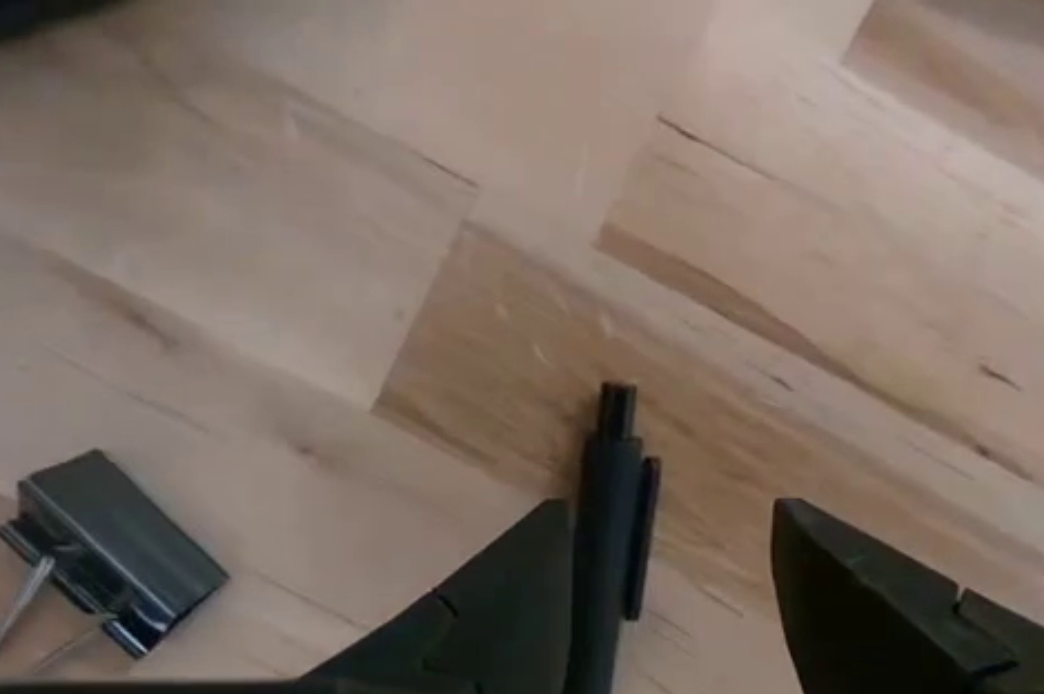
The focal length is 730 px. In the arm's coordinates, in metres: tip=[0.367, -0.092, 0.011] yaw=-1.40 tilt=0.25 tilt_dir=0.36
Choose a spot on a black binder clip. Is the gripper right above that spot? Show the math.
Black binder clip: at (99, 559)
Going straight down, the gripper lands at: (679, 496)
Error right in the image ≈ -0.094 m
Error up in the image ≈ -0.008 m
Image right, in the arm's axes = (cos(yaw), sin(yaw)) = (cos(-1.40), sin(-1.40)) = (0.170, -0.985)
Image up, in the arm's axes = (-sin(yaw), cos(yaw)) = (0.985, 0.170)
Move = error right · image right + error up · image up = -0.094 · (0.170, -0.985) + (-0.008) · (0.985, 0.170) = (-0.024, 0.091) m
Target = tip + move = (0.367, -0.092) + (-0.024, 0.091) = (0.343, -0.001) m
Distance to move = √((-0.024)² + 0.091²) = 0.094 m
Lined up (within 0.02 m)? 0.094 ≥ 0.02, so no
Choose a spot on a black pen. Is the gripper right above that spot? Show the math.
Black pen: at (611, 501)
Going straight down, the gripper lands at: (679, 496)
Error right in the image ≈ -0.011 m
Error up in the image ≈ 0.000 m
Image right, in the arm's axes = (cos(yaw), sin(yaw)) = (cos(-1.40), sin(-1.40)) = (0.170, -0.985)
Image up, in the arm's axes = (-sin(yaw), cos(yaw)) = (0.985, 0.170)
Move = error right · image right + error up · image up = -0.011 · (0.170, -0.985) + 0.000 · (0.985, 0.170) = (-0.002, 0.011) m
Target = tip + move = (0.367, -0.092) + (-0.002, 0.011) = (0.365, -0.081) m
Distance to move = √((-0.002)² + 0.011²) = 0.011 m
Lined up (within 0.02 m)? 0.011 < 0.02, so yes
